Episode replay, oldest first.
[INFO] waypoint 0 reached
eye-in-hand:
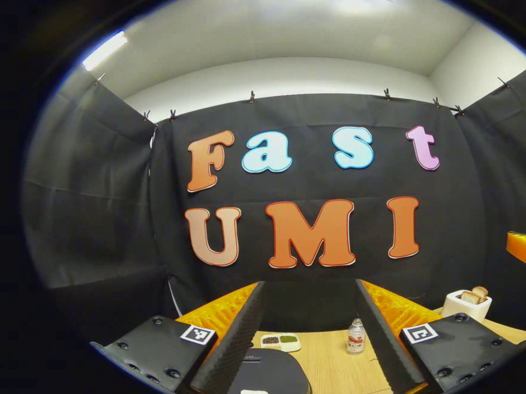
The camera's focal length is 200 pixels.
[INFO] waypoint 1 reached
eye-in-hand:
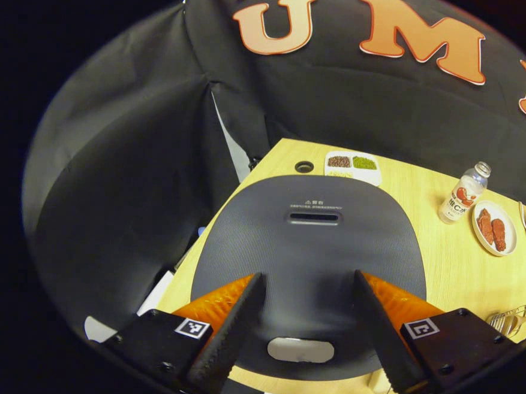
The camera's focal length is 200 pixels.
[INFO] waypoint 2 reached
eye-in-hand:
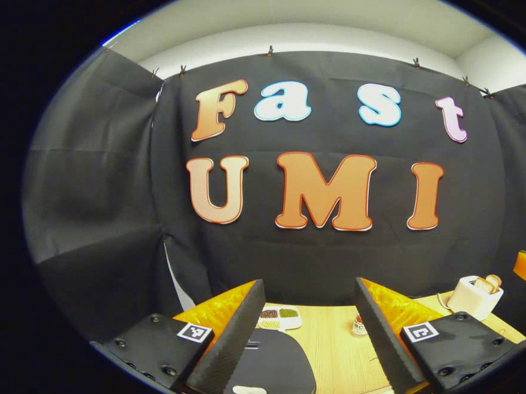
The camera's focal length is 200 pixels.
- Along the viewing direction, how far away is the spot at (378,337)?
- 61 mm
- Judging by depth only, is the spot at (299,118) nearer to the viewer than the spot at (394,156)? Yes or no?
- no
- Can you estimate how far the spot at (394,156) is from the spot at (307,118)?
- 359 mm
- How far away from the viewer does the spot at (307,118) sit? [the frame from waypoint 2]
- 651 mm
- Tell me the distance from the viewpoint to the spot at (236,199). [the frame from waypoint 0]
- 850 mm
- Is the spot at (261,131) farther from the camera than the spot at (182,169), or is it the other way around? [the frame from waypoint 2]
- the spot at (182,169)
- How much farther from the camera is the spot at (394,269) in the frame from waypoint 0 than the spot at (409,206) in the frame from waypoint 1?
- 206 mm
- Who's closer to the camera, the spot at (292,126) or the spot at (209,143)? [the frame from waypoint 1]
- the spot at (292,126)
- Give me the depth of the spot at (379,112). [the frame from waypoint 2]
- 566 mm
